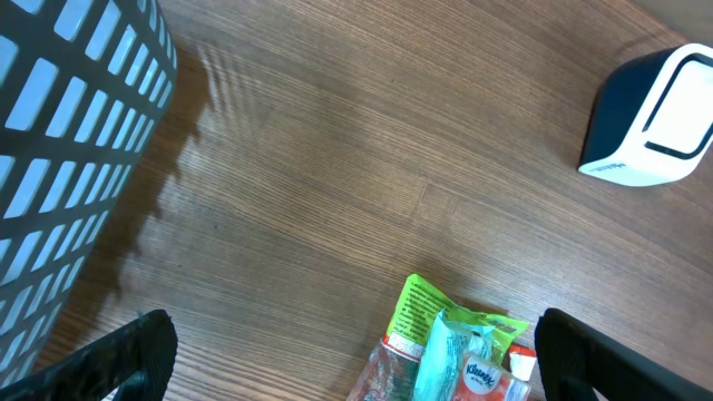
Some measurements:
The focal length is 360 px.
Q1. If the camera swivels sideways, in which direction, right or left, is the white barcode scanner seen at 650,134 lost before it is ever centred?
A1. left

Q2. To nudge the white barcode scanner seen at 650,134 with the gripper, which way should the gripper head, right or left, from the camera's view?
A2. right

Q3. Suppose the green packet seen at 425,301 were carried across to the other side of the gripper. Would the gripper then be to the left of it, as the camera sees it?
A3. no

